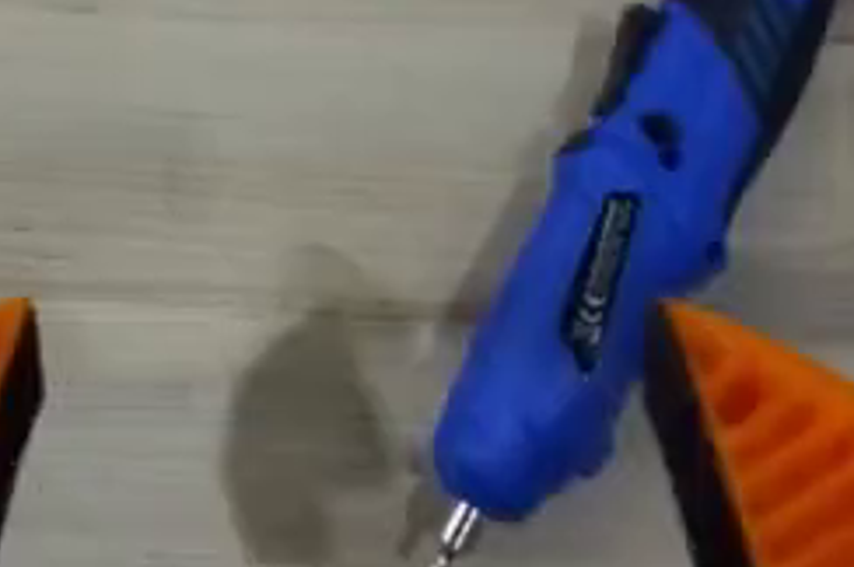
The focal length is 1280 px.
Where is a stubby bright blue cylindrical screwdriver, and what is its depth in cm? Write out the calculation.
Location: (638, 267)
Endpoints: (552, 180), (723, 261)
Apparent size = √((723 - 552)² + (261 - 180)²) = 189 px
Physical size ≈ 5.4 cm
Depth = focal length · physical size / apparent size = 1280 · 5.4 / 189 = 36.6 cm
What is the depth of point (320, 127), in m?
0.402
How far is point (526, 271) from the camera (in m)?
0.361
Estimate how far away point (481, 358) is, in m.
0.359
